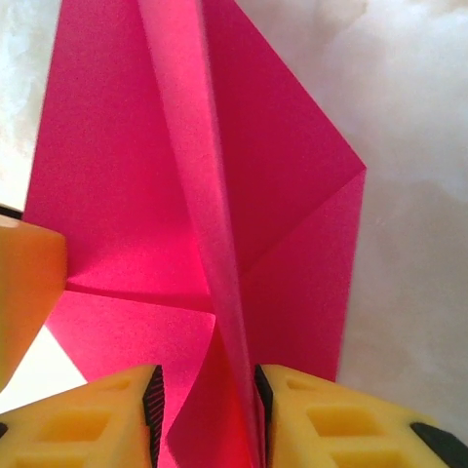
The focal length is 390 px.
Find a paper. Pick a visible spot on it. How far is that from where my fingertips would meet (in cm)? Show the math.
Where the fingertips would meet: at (209, 383), depth: about 9.3 cm
Paper: at (199, 185), depth: about 9.7 cm
Ahead = object depth - fingertip depth = 9.7 - 9.3 = 0.4 cm
Right of the fingertips: about -0.2 cm
Down from the fingertips: about -4.8 cm
Distance = sqrt(ahead^2 + right^2 + down^2) = sqrt(0.4^2 + (-0.2)^2 + (-4.8)^2) = 4.8 cm
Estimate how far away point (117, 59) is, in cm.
10.3
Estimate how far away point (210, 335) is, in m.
0.11
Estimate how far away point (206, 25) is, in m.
0.10
